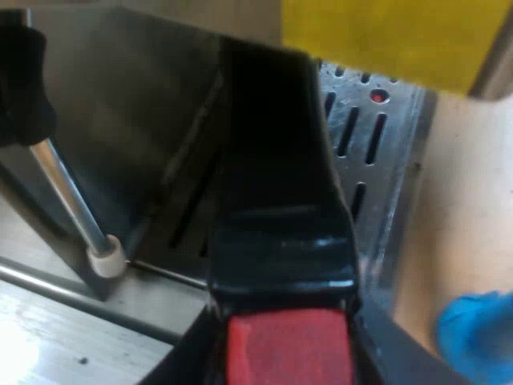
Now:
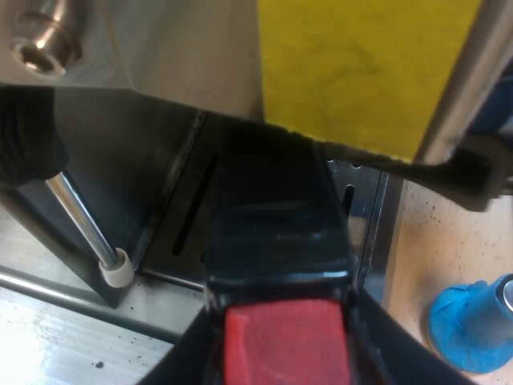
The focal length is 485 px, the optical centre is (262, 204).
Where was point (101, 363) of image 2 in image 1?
[85, 359]
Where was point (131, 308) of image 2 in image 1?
[122, 302]
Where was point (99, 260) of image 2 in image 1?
[89, 246]
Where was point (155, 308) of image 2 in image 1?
[147, 303]
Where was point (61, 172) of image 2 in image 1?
[48, 139]
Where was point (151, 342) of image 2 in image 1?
[141, 339]
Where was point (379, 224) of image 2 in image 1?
[391, 224]
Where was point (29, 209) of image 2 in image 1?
[12, 183]
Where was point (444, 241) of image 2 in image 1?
[456, 248]
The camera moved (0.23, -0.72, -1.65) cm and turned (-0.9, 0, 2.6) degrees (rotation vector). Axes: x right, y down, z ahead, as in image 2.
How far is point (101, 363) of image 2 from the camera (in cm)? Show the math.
Match in image 1: (85, 359)
Lens distortion: small
Without the rotation = (85, 359) rotated by (0.9, 0, -2.6) degrees = (93, 358)
Disparity in x = 93 - 101 = -8 px, too small to triangulate
Estimated depth ≈ 23.0 cm
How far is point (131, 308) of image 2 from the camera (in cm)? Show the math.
Match in image 1: (122, 302)
Lens distortion: small
Without the rotation = (122, 302) rotated by (0.9, 0, -2.6) degrees = (127, 300)
Disparity in y = 300 - 308 = -8 px, too small to triangulate
Estimated depth ≈ 24.2 cm
